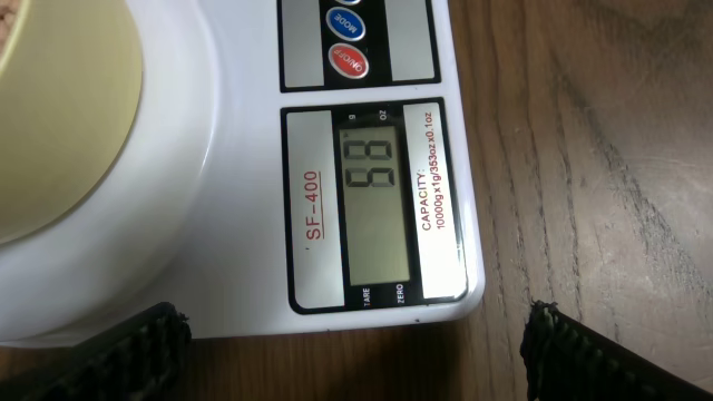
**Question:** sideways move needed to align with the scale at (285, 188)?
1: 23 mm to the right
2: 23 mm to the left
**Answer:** 2

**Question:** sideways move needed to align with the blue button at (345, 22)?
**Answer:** 4 mm to the left

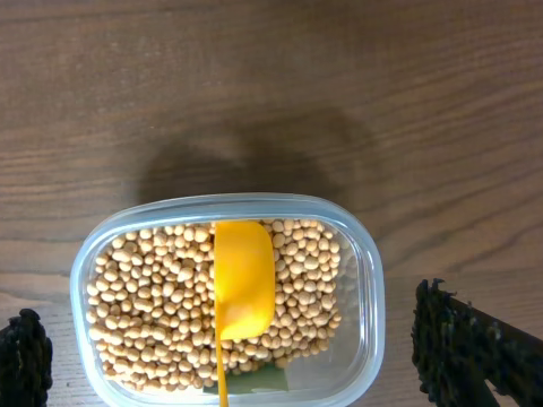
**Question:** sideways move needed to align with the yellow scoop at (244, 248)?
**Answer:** 14 mm to the right

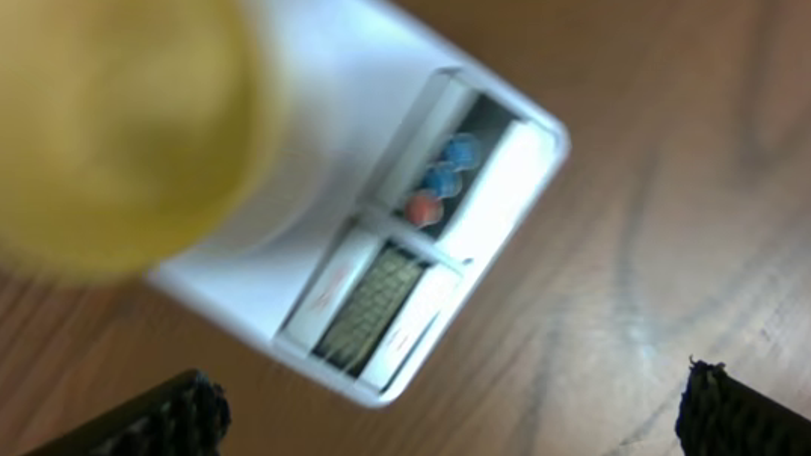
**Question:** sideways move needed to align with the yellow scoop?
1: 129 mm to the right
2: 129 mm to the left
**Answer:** 2

